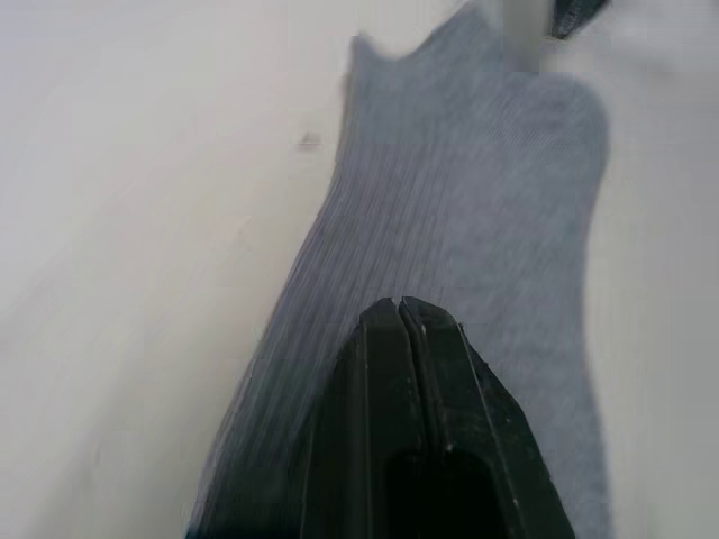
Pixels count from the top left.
depth to the point at x=111, y=447	10 centimeters.
point-to-point distance the point at x=604, y=510–the point at x=282, y=295	8 centimeters.
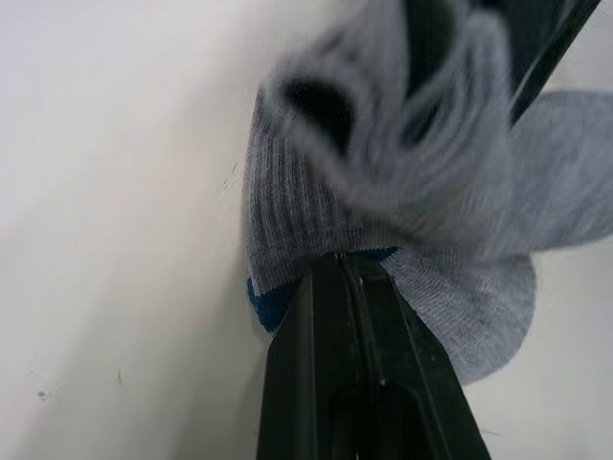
depth to the point at x=269, y=254	10 centimeters.
point-to-point distance the point at x=387, y=255–the point at x=269, y=254	3 centimeters.
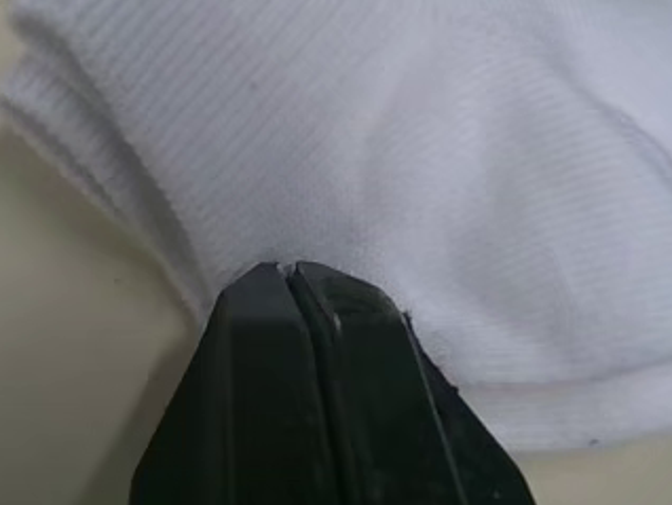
depth to the point at x=567, y=275	10 centimeters.
point-to-point distance the point at x=637, y=7–the point at x=56, y=404	10 centimeters.
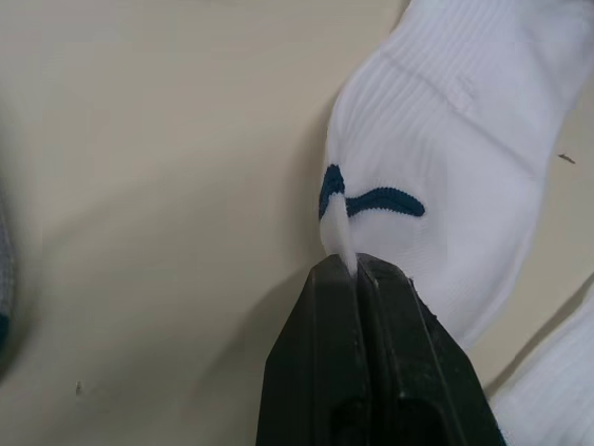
depth to the point at x=5, y=381	9 centimeters.
point-to-point distance the point at x=184, y=305–the point at x=567, y=167	16 centimeters.
